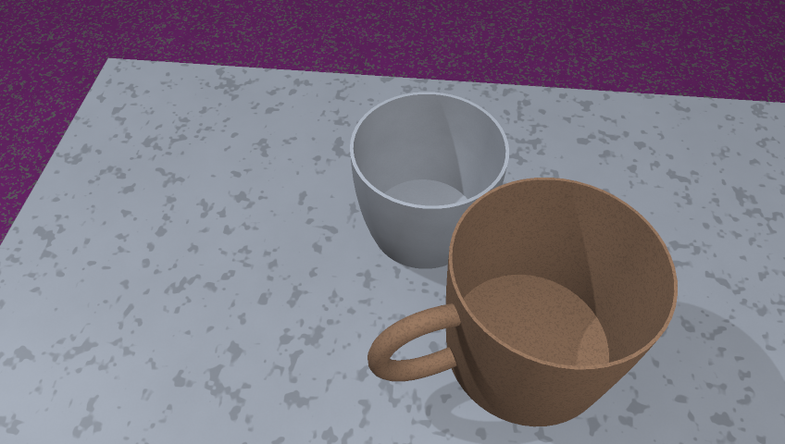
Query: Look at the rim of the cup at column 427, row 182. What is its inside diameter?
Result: Approx. 0.079 metres.
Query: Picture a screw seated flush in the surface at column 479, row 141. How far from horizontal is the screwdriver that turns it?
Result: Approx. 4°.
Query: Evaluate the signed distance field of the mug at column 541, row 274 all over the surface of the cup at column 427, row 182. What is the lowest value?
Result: Approx. 0.007 metres.
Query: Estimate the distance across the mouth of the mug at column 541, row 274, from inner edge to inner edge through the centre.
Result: Approx. 0.092 metres.
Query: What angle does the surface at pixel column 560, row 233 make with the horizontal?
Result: Approx. 87°.
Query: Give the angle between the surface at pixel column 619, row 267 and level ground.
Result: Approx. 87°.
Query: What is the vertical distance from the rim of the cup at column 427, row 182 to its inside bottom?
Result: Approx. 0.064 metres.
